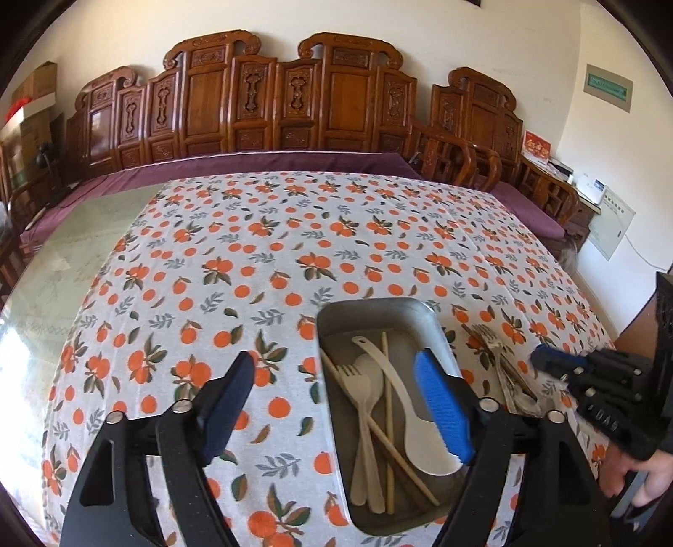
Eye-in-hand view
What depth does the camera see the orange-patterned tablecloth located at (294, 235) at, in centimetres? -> Maybe 41.0 centimetres.
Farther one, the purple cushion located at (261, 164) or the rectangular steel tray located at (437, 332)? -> The purple cushion, it's more distant.
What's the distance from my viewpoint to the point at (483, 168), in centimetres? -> It's roughly 83.4 centimetres from the lens.
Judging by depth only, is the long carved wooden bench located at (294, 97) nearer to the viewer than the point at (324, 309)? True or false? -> False
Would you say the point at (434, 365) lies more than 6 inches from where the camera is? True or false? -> False
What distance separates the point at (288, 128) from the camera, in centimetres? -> Somewhere near 105.7 centimetres.
